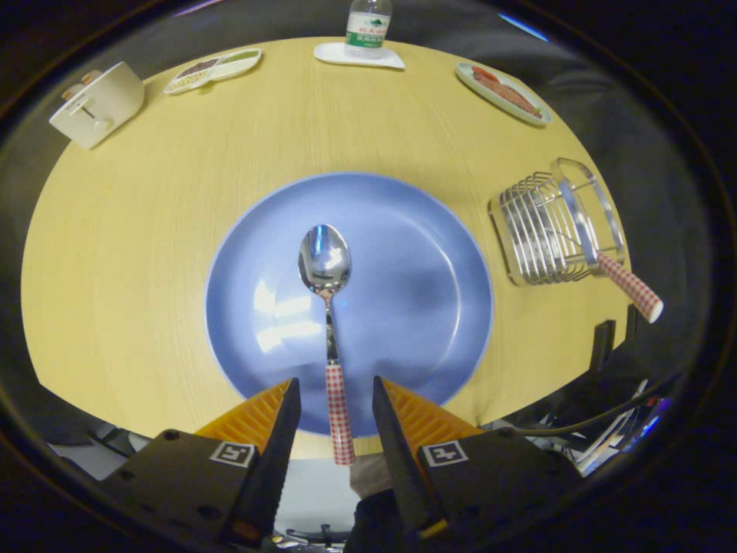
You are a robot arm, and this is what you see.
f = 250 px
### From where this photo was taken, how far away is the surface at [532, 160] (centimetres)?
~26.7 cm

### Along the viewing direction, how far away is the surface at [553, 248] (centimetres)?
~17.6 cm

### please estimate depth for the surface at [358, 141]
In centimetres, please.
~21.9 cm

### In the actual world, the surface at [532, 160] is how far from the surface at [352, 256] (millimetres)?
~314 mm

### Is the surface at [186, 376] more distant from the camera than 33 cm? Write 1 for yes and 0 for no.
0

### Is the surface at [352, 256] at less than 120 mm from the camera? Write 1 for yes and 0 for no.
0

